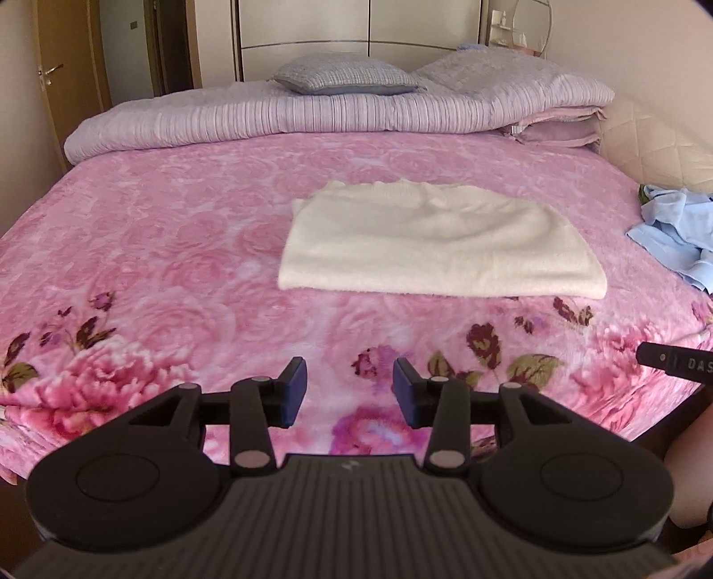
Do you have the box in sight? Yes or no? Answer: No
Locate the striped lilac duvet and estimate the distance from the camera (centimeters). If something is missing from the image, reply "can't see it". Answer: 312,115, 83.3 centimeters
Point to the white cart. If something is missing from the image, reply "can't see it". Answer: can't see it
